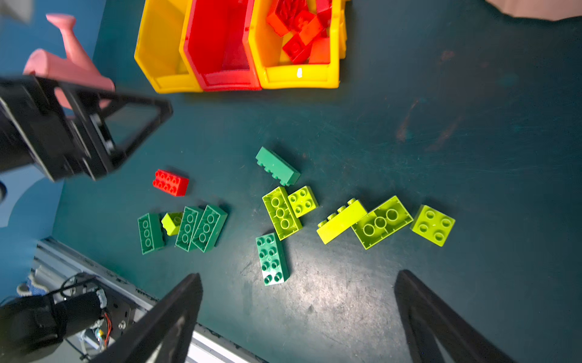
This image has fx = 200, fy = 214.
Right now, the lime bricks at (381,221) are 193mm from the gripper tips.
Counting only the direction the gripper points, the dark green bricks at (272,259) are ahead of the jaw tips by 150mm.
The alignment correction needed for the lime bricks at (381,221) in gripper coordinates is 108mm right and 73mm down.
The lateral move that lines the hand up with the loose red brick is 224mm left.
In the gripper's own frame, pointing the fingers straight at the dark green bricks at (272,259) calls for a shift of 31mm left and 143mm down.
